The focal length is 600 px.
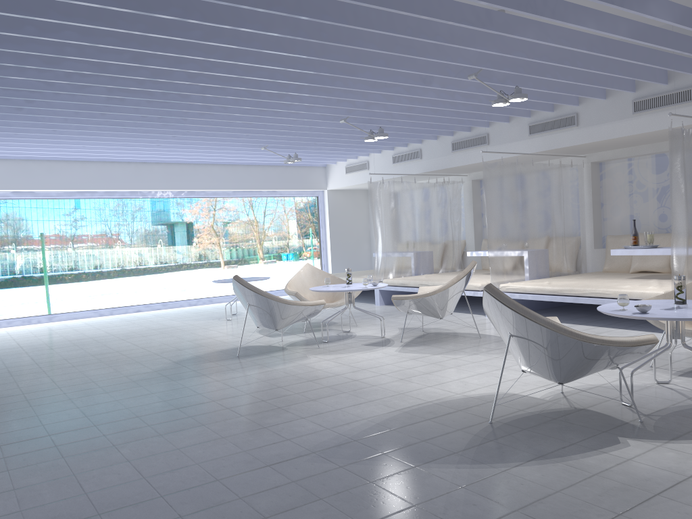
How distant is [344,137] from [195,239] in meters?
4.83

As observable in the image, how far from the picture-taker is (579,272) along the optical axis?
26.9ft

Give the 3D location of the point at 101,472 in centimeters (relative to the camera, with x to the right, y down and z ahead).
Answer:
(-116, 101, 285)

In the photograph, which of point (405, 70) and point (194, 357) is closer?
point (405, 70)

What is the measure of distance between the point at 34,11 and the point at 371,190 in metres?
5.83

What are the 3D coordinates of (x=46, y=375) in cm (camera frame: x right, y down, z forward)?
(-259, 100, 518)

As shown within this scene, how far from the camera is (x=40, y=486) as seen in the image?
2.72 m

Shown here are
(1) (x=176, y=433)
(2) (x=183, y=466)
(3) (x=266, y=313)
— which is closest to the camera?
(2) (x=183, y=466)

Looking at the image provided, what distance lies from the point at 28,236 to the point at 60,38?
24.6 feet

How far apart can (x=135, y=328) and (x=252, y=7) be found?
5411mm

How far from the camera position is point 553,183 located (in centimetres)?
783

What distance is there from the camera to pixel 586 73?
19.8ft

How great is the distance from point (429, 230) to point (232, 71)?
519 cm

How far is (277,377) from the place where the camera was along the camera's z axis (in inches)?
182

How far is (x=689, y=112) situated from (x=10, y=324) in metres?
9.22

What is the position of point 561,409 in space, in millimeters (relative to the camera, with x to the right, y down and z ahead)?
(1236, 857, 3431)

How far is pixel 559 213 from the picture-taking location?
792cm

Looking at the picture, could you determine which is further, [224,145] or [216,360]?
[224,145]

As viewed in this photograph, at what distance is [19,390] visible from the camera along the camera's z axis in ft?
15.3

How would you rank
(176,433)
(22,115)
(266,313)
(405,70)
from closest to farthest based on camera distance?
(176,433), (405,70), (266,313), (22,115)

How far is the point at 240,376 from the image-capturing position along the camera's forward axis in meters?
4.72

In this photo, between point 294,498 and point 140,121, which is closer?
point 294,498

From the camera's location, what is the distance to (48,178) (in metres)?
9.01
